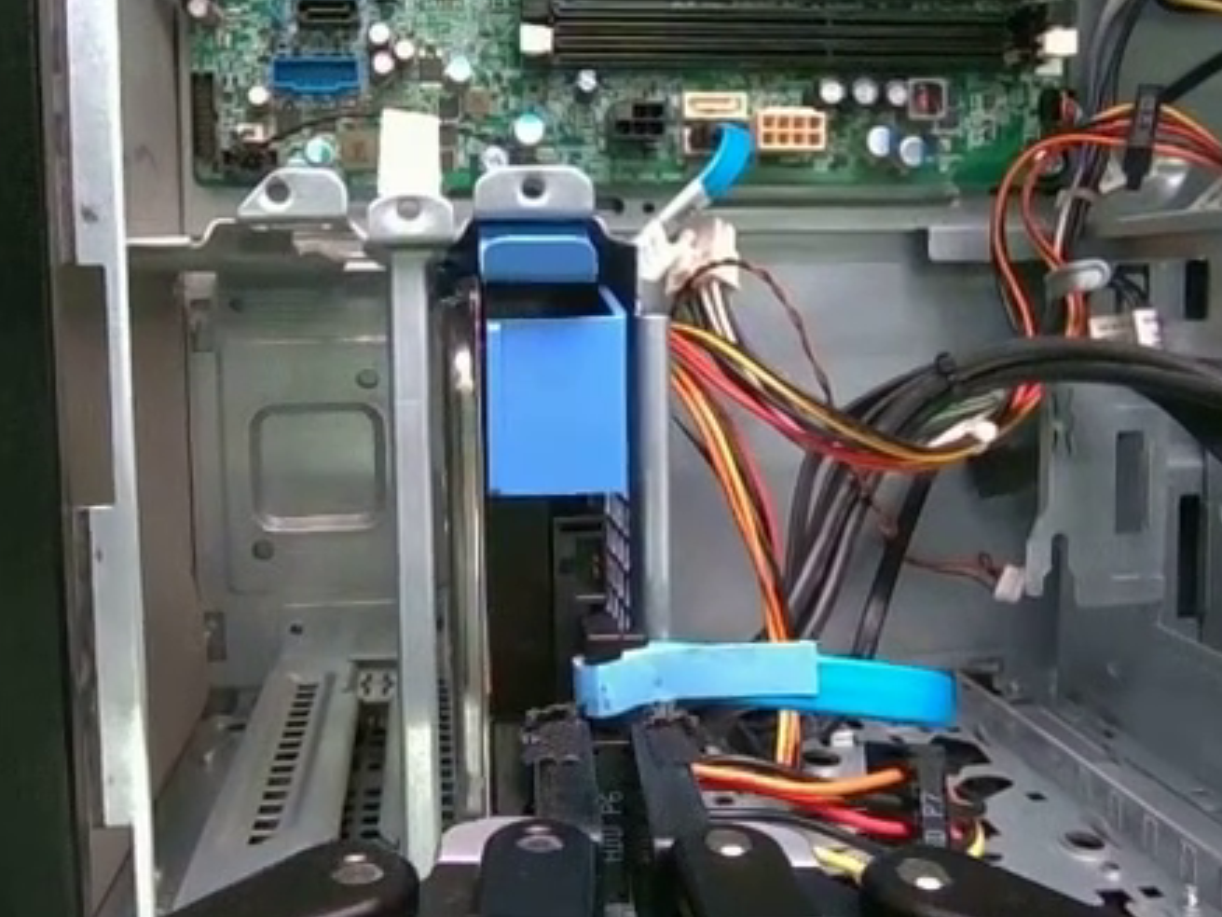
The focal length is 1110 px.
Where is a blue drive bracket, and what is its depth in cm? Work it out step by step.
Position in the image: (770, 675)
Edges: (574, 677), (954, 687)
Size in pixels = √((954 − 574)² + (687 − 677)²) = 380 px
True size ≈ 5.9 cm
Depth = focal length × true size / size in pixels = 1110 × 5.9 / 380 = 17.2 cm
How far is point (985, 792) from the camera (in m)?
0.269
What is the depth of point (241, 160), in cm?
29.3
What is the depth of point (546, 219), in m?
0.160
